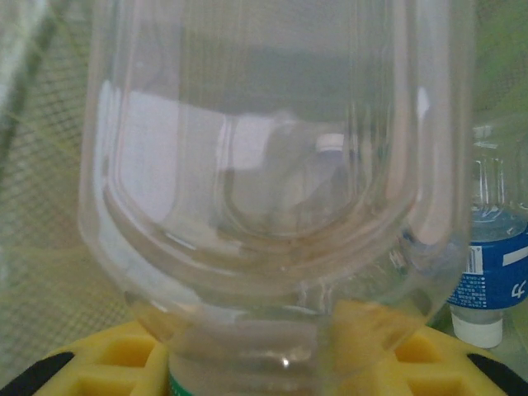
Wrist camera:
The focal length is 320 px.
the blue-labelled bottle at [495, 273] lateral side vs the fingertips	right
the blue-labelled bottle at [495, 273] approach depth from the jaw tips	81 mm
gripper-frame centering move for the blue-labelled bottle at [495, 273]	right 134 mm; down 52 mm
